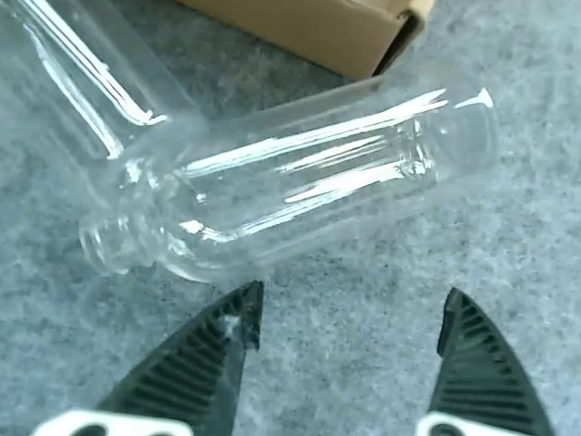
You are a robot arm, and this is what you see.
[INFO] real distance the spot at pixel x=50, y=304 to the spot at pixel x=218, y=242: 5.3 cm
[INFO] shallower of the spot at pixel x=50, y=304 and the spot at pixel x=479, y=11: the spot at pixel x=50, y=304
[INFO] the spot at pixel x=218, y=242 camera distance: 13.3 cm
